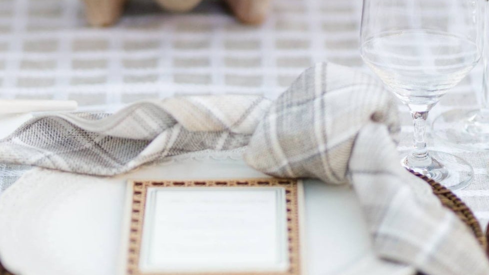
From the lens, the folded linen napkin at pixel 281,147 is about 121.7 cm away.
